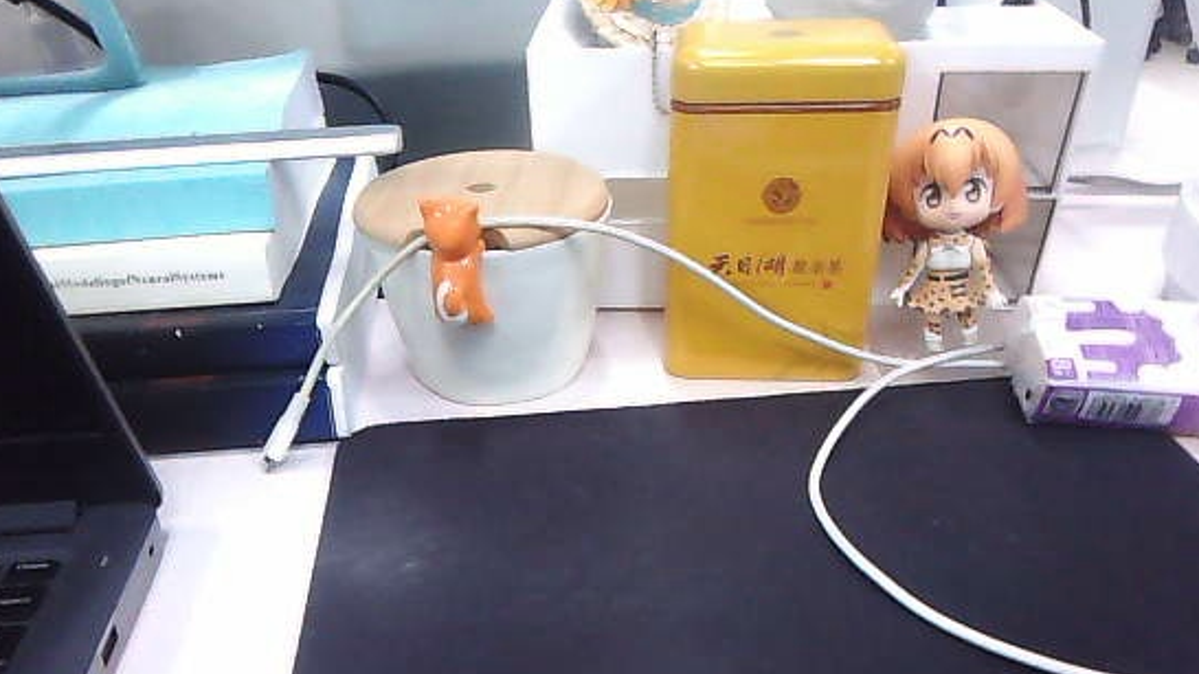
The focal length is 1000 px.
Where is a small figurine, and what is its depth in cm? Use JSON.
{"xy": [954, 176], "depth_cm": 39.1}
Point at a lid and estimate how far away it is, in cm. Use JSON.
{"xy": [730, 62], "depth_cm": 36.3}
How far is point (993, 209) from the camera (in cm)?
40.0
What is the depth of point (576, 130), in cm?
44.5
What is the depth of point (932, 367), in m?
0.423
